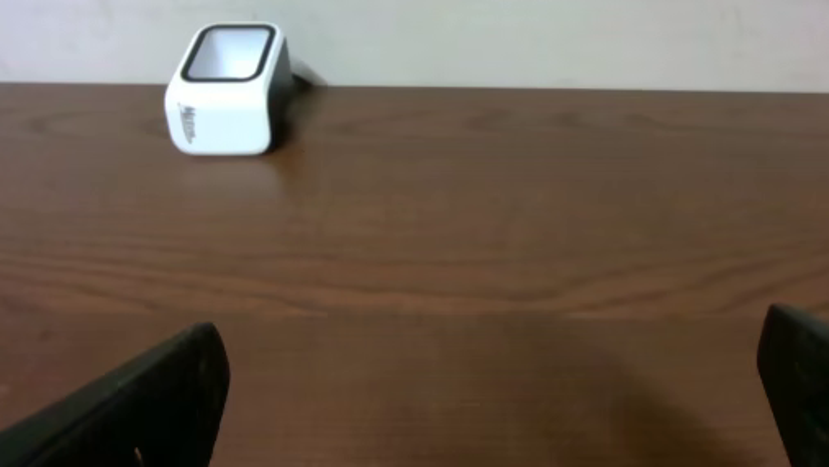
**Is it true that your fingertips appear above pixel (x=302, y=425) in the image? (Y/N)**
Y.

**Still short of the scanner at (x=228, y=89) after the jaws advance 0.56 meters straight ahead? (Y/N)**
N.

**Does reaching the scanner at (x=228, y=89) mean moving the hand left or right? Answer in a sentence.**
With the gripper as reference, the scanner at (x=228, y=89) sits to the left.

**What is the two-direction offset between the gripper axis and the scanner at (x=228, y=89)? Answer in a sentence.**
The sideways and vertical offset from the gripper's axis to the scanner at (x=228, y=89) is 0.215 meters left and 0.052 meters down.

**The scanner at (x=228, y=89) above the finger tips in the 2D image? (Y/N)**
Y.

